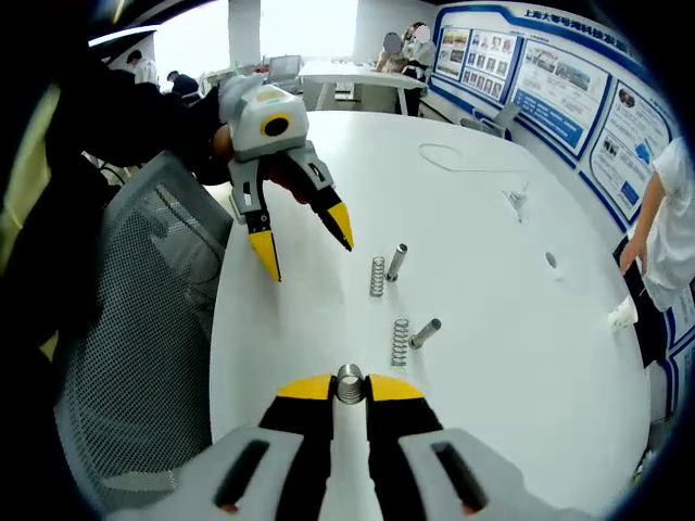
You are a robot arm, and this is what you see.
- Work out how far the surface at (x=451, y=143) is from the camera's viewpoint. I need it in inches. No need to be exact.
- About 23 in
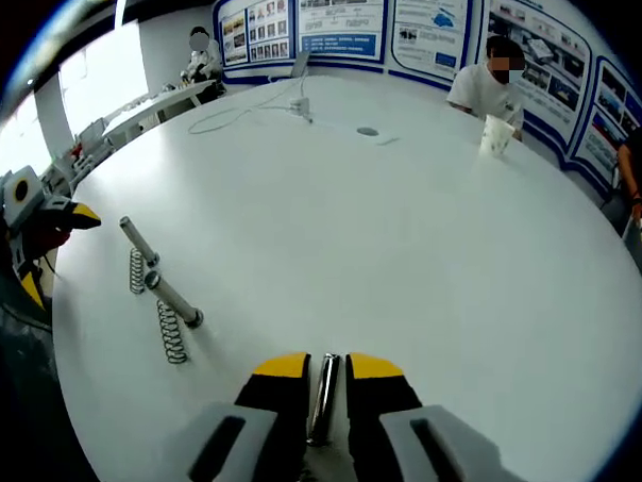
- Work out how far the surface at (x=311, y=101) is from the camera's viewpoint. I need it in inches. No need to be exact.
- About 20 in
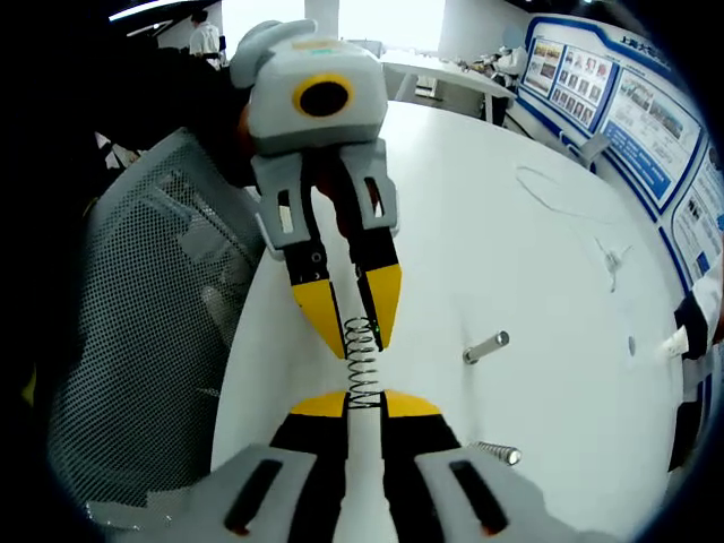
- Work out how far the surface at (x=209, y=225) is from the camera's viewpoint. I need it in inches. No need to be exact.
- About 8 in
